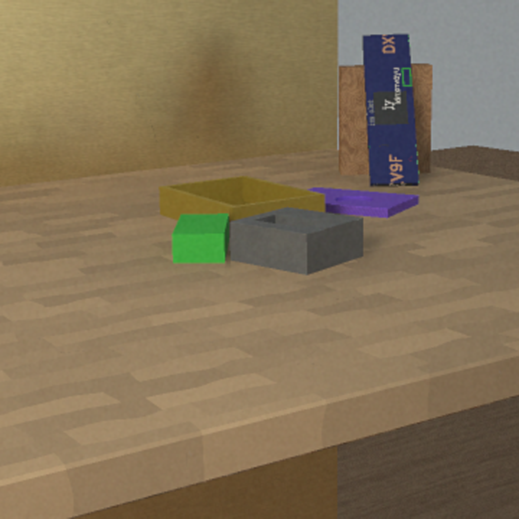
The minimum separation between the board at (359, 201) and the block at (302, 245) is 5.6 in.
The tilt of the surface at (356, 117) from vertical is 0°.
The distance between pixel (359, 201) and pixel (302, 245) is 11.4 in.
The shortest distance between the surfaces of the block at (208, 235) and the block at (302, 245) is 0.2 in.
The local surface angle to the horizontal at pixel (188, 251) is 90°.
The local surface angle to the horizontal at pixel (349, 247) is 90°.
